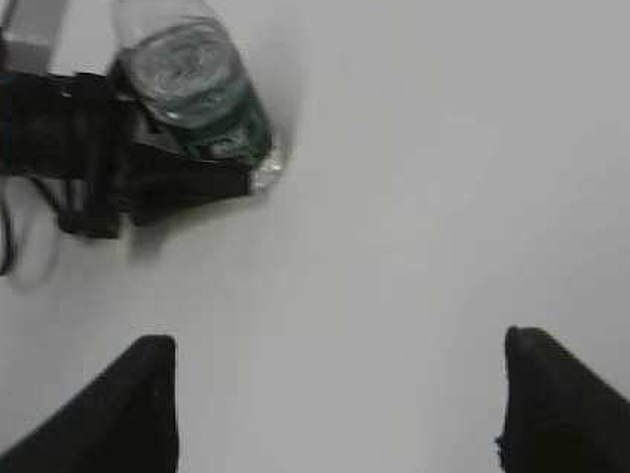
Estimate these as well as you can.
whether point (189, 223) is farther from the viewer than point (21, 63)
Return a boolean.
True

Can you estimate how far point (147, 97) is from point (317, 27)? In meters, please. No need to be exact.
Around 0.19 meters.

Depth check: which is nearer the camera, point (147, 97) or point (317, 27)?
The closer one is point (147, 97).

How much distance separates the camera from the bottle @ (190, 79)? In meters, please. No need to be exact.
0.38 meters or so.

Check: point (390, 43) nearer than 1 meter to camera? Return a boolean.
True

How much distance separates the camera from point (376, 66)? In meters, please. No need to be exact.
Approximately 0.50 meters.

